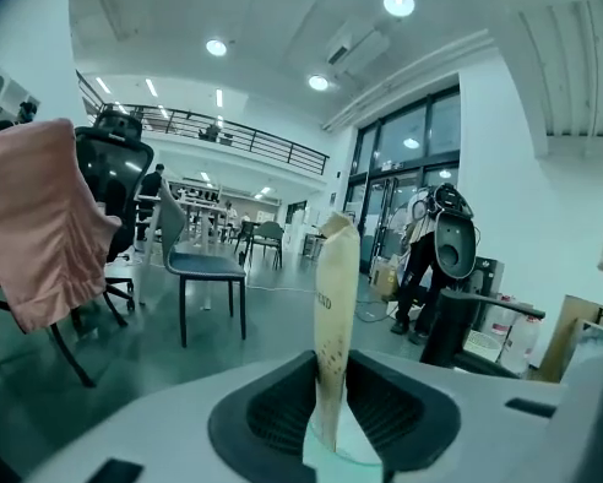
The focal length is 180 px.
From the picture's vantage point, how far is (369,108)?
4423 mm

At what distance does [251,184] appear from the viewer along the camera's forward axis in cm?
625.2

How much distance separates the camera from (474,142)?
6.469ft

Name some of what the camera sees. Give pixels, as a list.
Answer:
- toothbrush (332, 300)
- cup (346, 460)

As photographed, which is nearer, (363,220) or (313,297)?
(313,297)

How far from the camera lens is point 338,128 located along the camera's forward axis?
5.792 meters

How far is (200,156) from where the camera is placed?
15.732 feet

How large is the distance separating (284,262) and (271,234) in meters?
1.133

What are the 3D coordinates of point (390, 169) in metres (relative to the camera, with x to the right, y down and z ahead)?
(2.004, -1.709, 3.881)

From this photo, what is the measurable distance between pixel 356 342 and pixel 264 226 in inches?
86.37

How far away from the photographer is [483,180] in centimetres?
185.1

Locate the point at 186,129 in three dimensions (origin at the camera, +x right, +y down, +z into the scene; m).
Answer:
(-3.486, -3.403, 4.853)

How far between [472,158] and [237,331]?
3.620 metres

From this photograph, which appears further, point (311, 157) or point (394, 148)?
point (311, 157)

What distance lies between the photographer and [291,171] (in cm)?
569.2

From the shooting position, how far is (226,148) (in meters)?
4.937

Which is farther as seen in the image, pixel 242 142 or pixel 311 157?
pixel 311 157

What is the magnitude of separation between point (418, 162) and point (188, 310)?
4.328 m
